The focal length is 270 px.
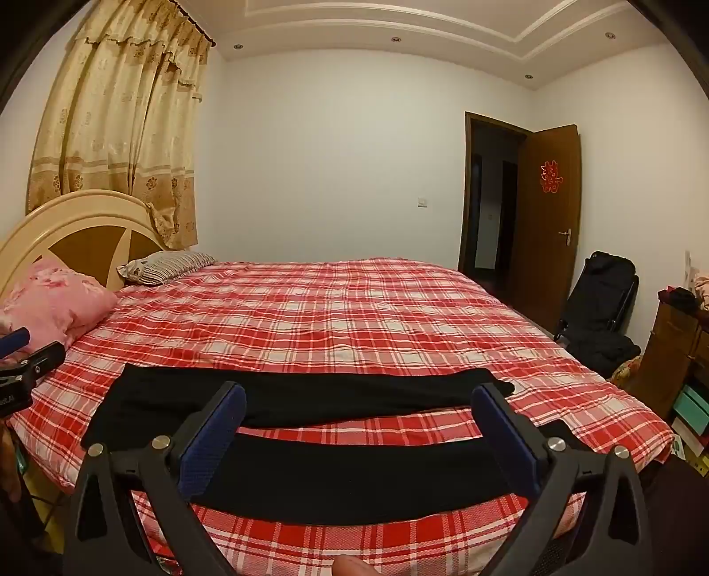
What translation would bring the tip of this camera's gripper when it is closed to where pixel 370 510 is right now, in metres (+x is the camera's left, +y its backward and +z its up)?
(-0.014, -0.132, -0.214)

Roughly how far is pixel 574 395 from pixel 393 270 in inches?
47.06

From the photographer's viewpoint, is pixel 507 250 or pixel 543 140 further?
pixel 507 250

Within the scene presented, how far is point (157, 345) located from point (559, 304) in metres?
2.888

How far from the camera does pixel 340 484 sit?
0.300 m

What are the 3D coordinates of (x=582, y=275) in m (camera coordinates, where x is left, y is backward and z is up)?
(-1.929, -1.746, 0.247)

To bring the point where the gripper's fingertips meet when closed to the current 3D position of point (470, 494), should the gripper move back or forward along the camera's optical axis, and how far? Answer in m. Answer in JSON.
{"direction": "forward", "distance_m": 0.123}

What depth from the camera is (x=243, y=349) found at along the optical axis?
25.26 inches

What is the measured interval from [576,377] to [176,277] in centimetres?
173.5

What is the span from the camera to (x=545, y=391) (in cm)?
43.3

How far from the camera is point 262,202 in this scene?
90.79 inches

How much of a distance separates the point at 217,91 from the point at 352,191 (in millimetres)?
1838

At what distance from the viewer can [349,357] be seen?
0.632 meters

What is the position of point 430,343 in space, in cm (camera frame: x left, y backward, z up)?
(-19.5, -71.0, -10.4)

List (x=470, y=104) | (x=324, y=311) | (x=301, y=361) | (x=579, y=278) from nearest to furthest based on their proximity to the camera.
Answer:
1. (x=301, y=361)
2. (x=324, y=311)
3. (x=579, y=278)
4. (x=470, y=104)

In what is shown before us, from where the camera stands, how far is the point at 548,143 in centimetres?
185.8

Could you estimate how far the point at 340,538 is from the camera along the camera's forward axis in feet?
0.762

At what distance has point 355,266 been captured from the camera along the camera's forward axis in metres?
1.586

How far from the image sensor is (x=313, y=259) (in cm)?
251.9

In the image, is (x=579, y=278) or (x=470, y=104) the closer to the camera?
(x=579, y=278)

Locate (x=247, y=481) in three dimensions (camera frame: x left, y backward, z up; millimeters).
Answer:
(150, -291, -241)

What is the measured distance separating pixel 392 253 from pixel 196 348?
2171 mm

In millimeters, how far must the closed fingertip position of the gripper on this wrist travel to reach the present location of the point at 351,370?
469

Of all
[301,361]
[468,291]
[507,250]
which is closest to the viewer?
[301,361]

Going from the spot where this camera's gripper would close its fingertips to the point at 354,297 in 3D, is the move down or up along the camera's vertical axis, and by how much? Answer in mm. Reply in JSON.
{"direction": "up", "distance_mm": 64}

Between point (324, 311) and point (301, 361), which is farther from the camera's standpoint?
point (324, 311)

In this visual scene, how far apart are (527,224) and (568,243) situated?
67.5cm
